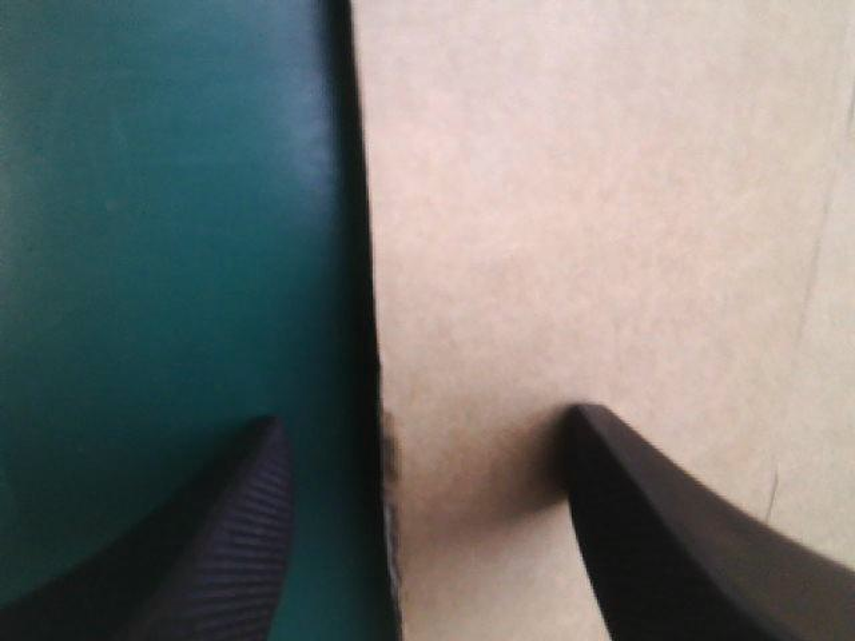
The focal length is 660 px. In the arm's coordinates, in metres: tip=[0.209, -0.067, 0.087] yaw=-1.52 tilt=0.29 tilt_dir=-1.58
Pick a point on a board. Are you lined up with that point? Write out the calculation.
Board: pixel (601, 200)
Spot straight below the gripper: (430, 461)
Error right in the picture ≈ 0.030 m
Error up in the picture ≈ 0.046 m
Picture right, in the arm's axes = (cos(yaw), sin(yaw)) = (cos(-1.52), sin(-1.52)) = (0.051, -0.999)
Picture up, in the arm's axes = (-sin(yaw), cos(yaw)) = (0.999, 0.051)
Move = error right × picture right + error up × picture up = 0.030 × (0.051, -0.999) + 0.046 × (0.999, 0.051) = (0.047, -0.028) m
Goal = tip + move = (0.209, -0.067) + (0.047, -0.028) = (0.256, -0.095) m
Distance to move = √(0.047² + (-0.028)²) = 0.055 m
Lined up (within 0.02 m)? 0.055 ≥ 0.02, so no
